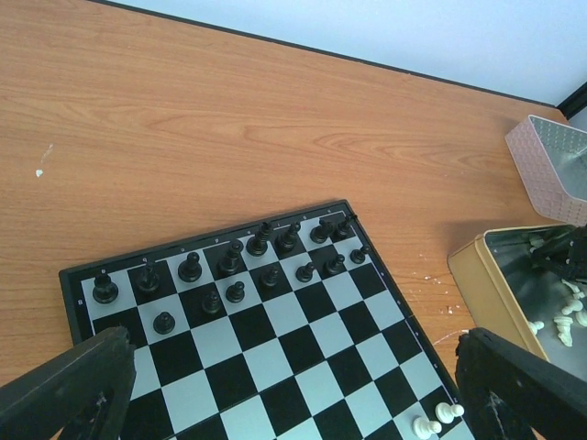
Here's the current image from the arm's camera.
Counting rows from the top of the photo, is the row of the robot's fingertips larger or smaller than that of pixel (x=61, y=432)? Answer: The row number is smaller for the robot's fingertips.
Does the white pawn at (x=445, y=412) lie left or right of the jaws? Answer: The side of the gripper that the white pawn at (x=445, y=412) is on is the right.
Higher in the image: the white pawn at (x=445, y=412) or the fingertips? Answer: In the image, the fingertips appear higher than the white pawn at (x=445, y=412).
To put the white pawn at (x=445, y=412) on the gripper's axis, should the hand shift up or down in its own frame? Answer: In the gripper's own frame, the vertical direction toward the white pawn at (x=445, y=412) is down.
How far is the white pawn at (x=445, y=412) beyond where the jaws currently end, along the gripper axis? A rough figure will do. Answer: For the fingertips to be even with the white pawn at (x=445, y=412), the arm must advance 13 cm.
